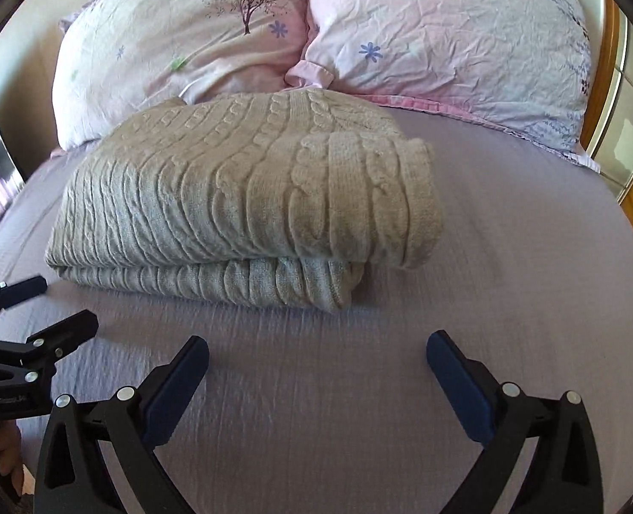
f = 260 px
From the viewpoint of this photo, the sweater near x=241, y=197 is 8.1 cm away.
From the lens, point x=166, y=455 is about 7.3 cm away.
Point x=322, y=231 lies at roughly 8.1 cm from the camera.
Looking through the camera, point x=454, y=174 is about 18.0 cm away.
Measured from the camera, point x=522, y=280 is 11.9 cm away.
